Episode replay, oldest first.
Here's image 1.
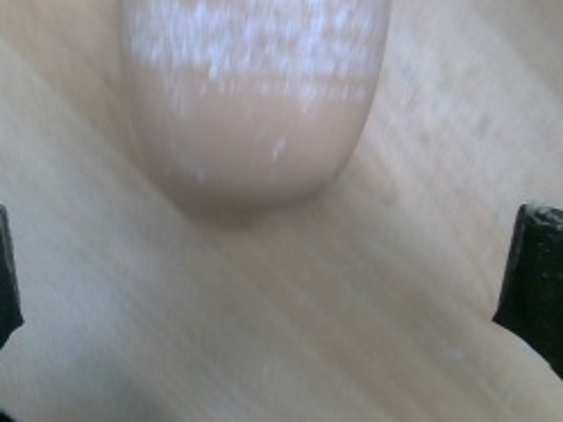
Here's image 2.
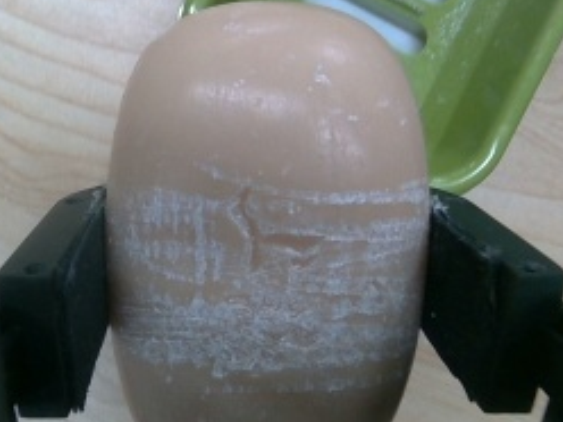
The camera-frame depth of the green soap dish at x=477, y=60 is 15 cm.
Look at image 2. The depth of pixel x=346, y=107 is 7 cm.
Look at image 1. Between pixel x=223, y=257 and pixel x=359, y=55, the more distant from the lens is pixel x=223, y=257.
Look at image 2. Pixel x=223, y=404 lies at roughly 8 cm from the camera.
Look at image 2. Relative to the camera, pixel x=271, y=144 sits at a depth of 6 cm.
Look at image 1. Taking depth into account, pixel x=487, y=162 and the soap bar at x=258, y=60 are 7 cm apart.
